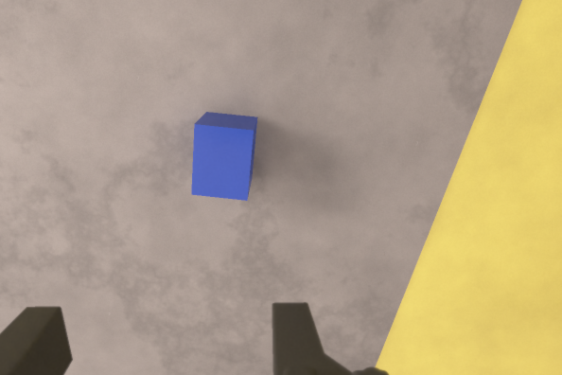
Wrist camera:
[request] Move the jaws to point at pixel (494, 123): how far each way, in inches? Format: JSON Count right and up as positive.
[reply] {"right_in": 7.3, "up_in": 0.7}
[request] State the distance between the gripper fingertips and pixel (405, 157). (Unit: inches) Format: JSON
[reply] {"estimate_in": 9.4}
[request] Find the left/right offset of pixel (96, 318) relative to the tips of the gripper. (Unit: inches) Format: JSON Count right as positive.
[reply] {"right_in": -4.6}
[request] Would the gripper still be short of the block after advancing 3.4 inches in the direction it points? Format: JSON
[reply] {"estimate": true}
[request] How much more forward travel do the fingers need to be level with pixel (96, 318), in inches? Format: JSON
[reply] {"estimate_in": 8.4}
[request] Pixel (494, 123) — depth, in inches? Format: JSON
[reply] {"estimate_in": 11.9}
